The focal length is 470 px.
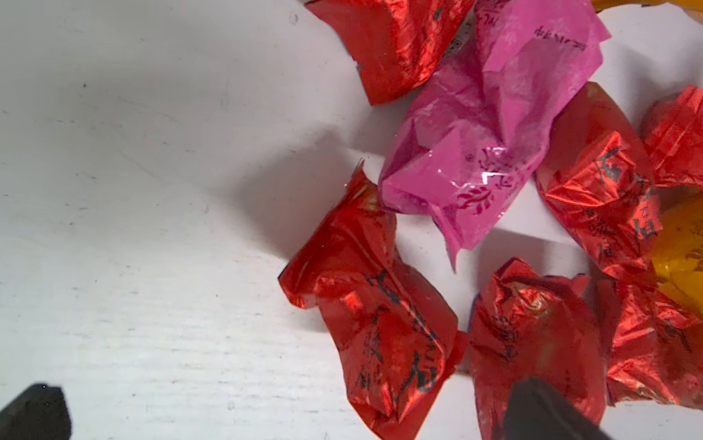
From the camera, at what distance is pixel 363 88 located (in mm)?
192

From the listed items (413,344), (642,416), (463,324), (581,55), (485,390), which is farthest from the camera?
(642,416)

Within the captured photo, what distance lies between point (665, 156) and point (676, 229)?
1.35 inches

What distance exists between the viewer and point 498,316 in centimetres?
22.1

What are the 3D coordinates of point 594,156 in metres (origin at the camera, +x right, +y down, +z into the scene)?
(0.106, -0.028, 0.221)

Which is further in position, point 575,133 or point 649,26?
point 649,26

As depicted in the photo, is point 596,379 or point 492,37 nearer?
point 492,37

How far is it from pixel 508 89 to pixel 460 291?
0.09m

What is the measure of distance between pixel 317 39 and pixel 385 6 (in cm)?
3.3

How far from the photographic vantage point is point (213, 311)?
0.18 meters

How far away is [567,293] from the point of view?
0.23 meters

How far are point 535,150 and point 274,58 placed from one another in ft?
0.33

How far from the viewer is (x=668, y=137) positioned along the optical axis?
254mm

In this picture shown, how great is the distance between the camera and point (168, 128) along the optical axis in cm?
15.8

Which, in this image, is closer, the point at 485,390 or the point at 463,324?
the point at 485,390

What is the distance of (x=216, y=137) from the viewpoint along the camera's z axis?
0.546ft

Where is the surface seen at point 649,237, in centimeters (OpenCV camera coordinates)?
(13.2, 0.5, 23.4)

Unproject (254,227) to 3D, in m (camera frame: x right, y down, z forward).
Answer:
(-0.038, 0.002, 0.180)

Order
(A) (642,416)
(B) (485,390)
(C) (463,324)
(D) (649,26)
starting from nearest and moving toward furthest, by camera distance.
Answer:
1. (B) (485,390)
2. (C) (463,324)
3. (D) (649,26)
4. (A) (642,416)

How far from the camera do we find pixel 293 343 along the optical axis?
0.20m

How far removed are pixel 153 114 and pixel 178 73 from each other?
1.6 cm

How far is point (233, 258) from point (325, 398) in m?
0.07

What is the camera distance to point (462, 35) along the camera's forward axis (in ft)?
0.66
